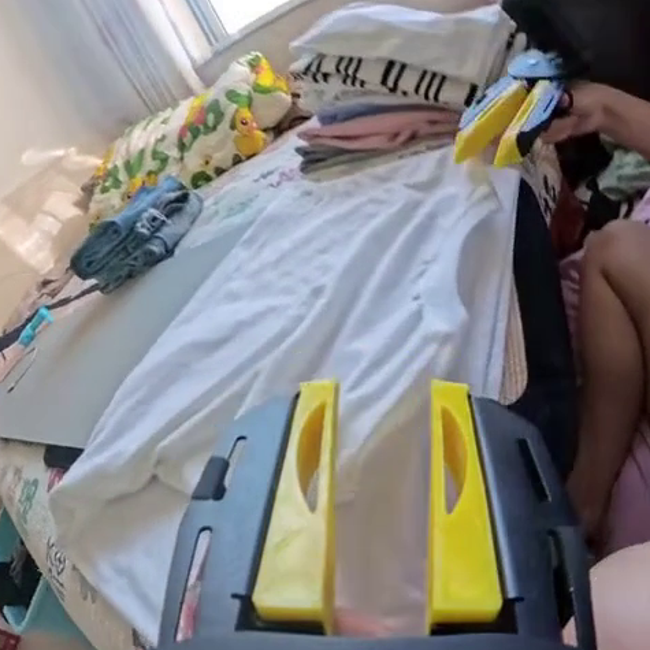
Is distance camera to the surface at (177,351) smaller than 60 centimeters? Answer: yes
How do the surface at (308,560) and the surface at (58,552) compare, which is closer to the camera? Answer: the surface at (308,560)
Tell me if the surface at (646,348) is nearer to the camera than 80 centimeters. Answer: yes
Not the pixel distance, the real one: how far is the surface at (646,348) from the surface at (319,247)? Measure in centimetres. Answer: ~43.8 centimeters
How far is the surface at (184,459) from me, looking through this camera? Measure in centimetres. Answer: ~26.7 centimeters
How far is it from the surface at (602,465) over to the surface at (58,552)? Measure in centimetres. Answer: ~66.4 centimeters
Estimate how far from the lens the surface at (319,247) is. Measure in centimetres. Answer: ~44.7 centimeters
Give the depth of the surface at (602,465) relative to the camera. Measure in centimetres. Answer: ~38.8 centimeters
